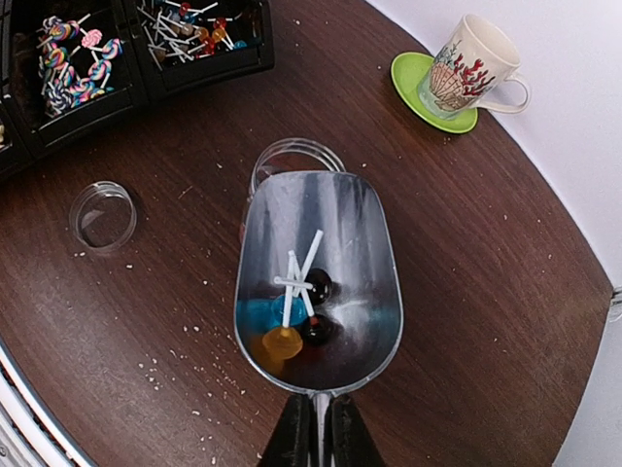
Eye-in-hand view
* **metal scoop in frame:** Yes
* **pixel (137, 306) camera distance (centimetres):** 25.6
* **pixel (432, 205) depth (centimetres):** 38.0
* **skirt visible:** No
